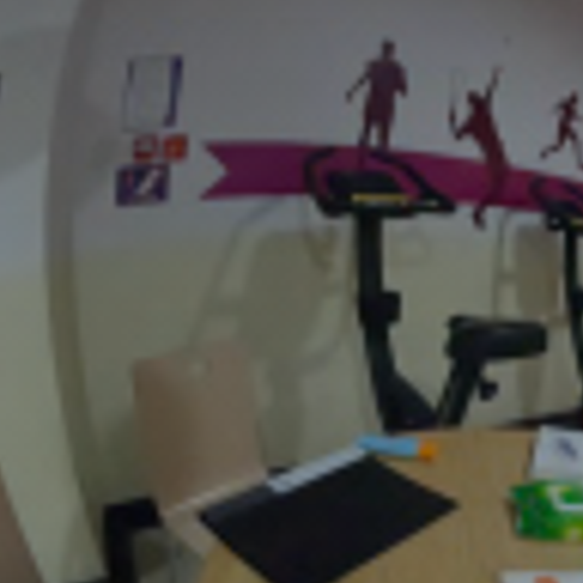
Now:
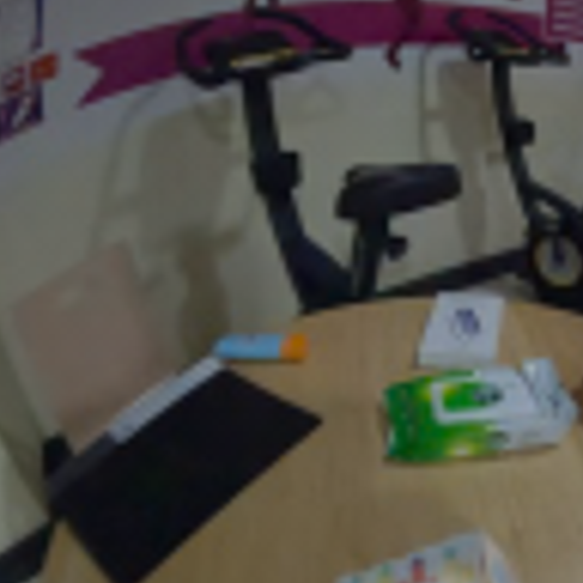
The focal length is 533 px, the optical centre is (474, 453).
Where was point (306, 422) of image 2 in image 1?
[446, 503]
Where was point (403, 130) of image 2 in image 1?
[481, 288]
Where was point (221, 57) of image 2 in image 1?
[342, 189]
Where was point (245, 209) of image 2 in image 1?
[335, 337]
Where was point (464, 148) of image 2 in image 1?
[531, 312]
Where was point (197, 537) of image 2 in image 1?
[363, 569]
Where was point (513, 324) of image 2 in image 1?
out of view
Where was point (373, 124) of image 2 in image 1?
[455, 279]
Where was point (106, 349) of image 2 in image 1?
[210, 430]
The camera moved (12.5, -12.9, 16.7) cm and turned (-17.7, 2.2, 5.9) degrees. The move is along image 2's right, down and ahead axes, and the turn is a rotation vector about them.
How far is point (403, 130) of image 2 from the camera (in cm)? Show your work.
In image 1: (481, 288)
Lens distortion: too large to triangulate
Depth ≈ 202.2 cm
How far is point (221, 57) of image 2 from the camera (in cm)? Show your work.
In image 1: (342, 189)
Lens distortion: too large to triangulate
Depth ≈ 105.4 cm
